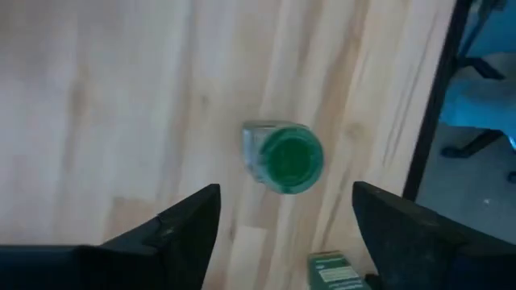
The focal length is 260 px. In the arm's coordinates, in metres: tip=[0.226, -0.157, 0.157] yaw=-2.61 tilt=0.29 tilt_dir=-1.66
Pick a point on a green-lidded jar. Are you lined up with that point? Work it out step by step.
Green-lidded jar: pixel (284, 156)
Going straight down, the gripper lands at: (261, 167)
Offset right in the image ≈ 0.014 m
Offset up in the image ≈ 0.007 m
Image right, in the arm's axes = (cos(yaw), sin(yaw)) = (cos(-2.61), sin(-2.61)) = (-0.862, -0.507)
Image up, in the arm's axes = (-sin(yaw), cos(yaw)) = (0.507, -0.862)
Move = offset right × image right + offset up × image up = 0.014 × (-0.862, -0.507) + 0.007 × (0.507, -0.862) = (-0.009, -0.013) m
New position = tip + move = (0.226, -0.157) + (-0.009, -0.013) = (0.217, -0.170) m
Distance to move = √((-0.009)² + (-0.013)²) = 0.016 m
Lined up (within 0.02 m)? 0.016 < 0.02, so yes
